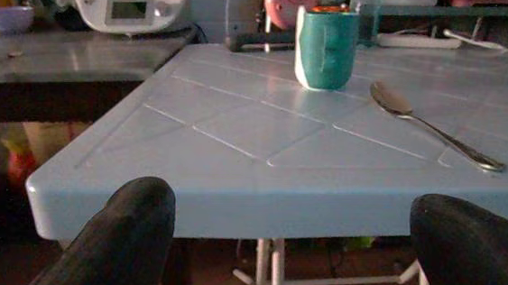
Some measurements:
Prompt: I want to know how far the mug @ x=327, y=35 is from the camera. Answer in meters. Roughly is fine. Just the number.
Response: 0.43

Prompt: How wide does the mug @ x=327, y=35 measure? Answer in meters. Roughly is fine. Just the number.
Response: 0.07

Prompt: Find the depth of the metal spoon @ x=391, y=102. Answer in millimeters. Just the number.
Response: 393

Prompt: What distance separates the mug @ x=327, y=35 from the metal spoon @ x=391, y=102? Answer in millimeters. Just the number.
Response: 113

